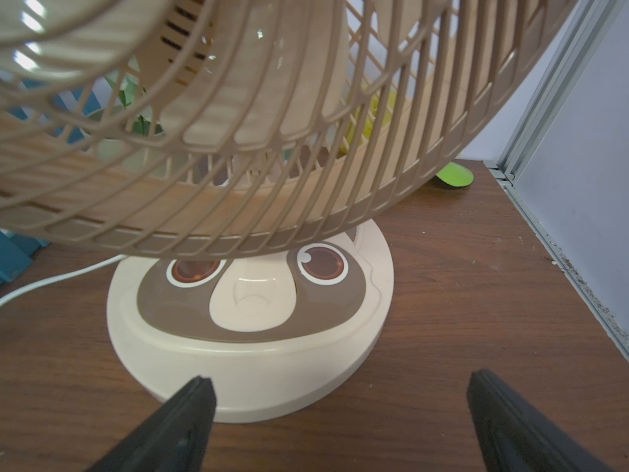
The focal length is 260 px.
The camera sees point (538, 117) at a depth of 0.377 m.
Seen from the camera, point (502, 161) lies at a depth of 0.429 m.
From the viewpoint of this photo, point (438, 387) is 0.177 m away.
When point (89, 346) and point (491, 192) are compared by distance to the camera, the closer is point (89, 346).
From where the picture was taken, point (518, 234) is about 0.286 m away.
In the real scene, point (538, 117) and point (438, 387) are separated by 0.412 m, point to point.
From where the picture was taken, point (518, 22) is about 0.072 m away.
